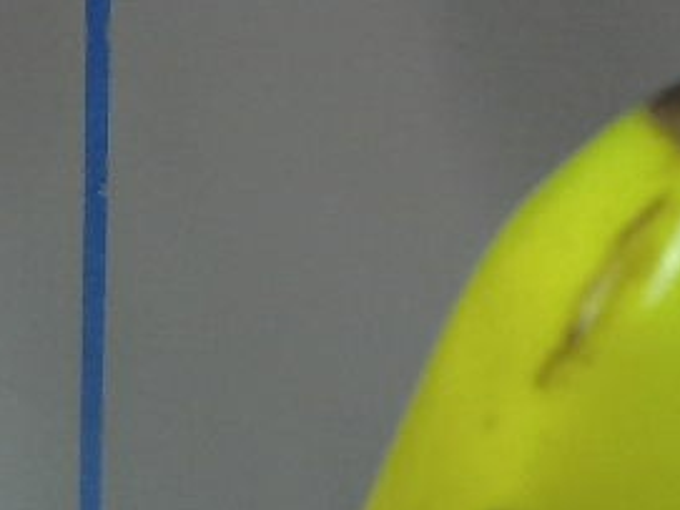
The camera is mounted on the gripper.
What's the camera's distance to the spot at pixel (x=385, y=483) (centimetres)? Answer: 11.4 cm.
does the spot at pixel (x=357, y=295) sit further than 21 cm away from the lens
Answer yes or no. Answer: Yes.
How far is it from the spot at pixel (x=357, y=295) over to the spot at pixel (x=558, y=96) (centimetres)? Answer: About 9.4 cm.
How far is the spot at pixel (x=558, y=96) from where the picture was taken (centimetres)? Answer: Roughly 34.2 cm from the viewpoint.
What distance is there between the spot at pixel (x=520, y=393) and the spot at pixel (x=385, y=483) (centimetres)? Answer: They're about 2.4 cm apart.
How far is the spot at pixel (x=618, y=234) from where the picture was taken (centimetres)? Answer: 9.3 cm or so.
